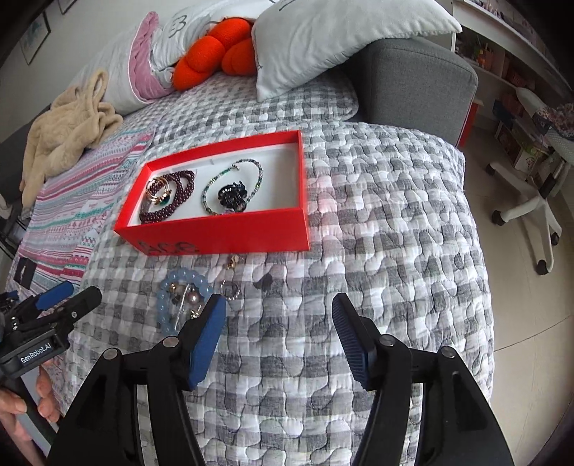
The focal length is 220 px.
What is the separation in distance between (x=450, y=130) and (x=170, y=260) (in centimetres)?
45.7

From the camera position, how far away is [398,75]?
21.2cm

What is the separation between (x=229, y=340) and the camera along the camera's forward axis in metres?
0.158

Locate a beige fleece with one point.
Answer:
(68,132)

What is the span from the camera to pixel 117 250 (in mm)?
227

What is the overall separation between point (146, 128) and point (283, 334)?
1.989 feet

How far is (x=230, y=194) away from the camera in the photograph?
0.167 meters

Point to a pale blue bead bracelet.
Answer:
(163,308)

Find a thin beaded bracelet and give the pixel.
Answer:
[258, 176]

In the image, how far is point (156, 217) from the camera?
181 mm

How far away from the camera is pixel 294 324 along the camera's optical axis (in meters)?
0.156

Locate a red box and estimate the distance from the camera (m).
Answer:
(222, 235), 0.169 m

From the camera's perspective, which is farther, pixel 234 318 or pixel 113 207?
pixel 113 207

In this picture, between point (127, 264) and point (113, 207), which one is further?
point (113, 207)

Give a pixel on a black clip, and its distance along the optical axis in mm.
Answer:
(231, 195), 167 mm

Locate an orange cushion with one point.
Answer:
(215, 53)

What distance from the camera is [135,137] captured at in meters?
0.491

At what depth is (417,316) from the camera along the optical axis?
0.140 meters

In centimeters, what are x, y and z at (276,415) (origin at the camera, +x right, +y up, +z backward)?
(-0.3, -12.2, -12.1)

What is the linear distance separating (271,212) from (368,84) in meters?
0.292

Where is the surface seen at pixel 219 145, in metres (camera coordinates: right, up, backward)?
(-0.060, 0.095, -0.195)

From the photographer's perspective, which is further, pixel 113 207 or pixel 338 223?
pixel 113 207

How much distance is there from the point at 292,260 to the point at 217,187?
94 millimetres
